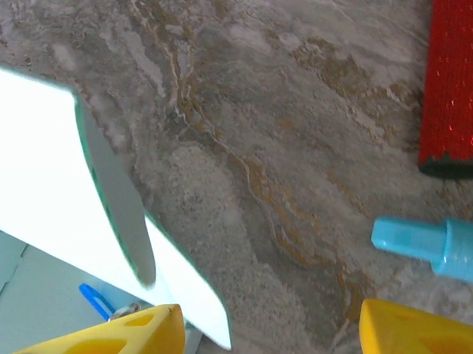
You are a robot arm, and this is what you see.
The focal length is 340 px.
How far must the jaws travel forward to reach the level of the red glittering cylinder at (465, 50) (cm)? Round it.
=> Approx. 14 cm
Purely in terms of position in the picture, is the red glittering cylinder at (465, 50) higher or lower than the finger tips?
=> Higher
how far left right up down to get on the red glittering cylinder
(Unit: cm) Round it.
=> 11 cm right; 6 cm up
